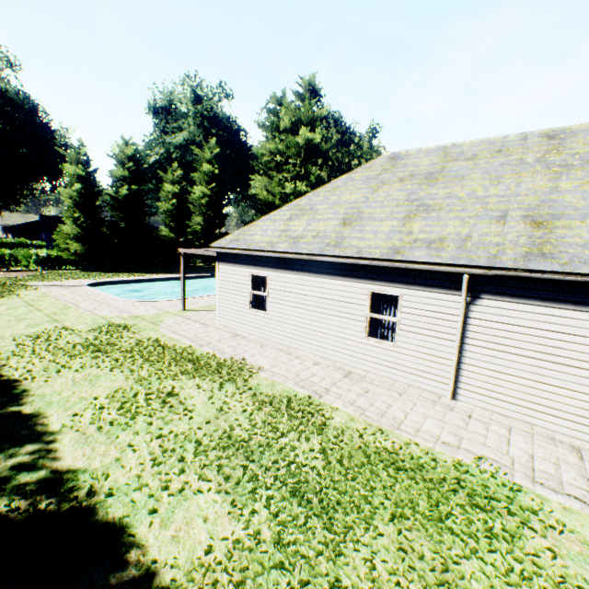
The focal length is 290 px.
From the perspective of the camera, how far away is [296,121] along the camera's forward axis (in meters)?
37.9

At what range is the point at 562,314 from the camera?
20.1 ft

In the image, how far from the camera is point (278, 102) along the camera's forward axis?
39031mm

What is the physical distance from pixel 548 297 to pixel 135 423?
8963 mm

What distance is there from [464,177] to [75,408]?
12349 mm

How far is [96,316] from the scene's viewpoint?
13.6m

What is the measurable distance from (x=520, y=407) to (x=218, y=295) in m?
10.9

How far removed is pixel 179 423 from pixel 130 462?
117 cm

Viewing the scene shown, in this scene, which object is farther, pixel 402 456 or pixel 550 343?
pixel 550 343

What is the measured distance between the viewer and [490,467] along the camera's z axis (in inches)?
206

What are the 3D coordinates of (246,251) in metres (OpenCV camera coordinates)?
(-1.82, -1.61, 11.08)

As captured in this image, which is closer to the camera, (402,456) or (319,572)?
(319,572)

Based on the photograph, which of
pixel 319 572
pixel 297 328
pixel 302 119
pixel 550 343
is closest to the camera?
pixel 319 572

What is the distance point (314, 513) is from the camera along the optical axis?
4.12 m

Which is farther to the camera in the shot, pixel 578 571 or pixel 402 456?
pixel 402 456

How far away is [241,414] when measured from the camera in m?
6.45

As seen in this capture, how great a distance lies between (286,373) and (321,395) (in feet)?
4.94

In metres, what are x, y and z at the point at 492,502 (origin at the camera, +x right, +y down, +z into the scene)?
(2.98, 3.14, 4.43)

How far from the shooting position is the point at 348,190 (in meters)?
11.7

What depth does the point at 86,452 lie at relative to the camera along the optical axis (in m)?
5.11

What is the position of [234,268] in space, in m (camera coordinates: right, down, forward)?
(-2.51, -1.09, 12.27)

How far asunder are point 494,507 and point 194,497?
4.47 m

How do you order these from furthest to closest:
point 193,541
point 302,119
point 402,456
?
point 302,119
point 402,456
point 193,541
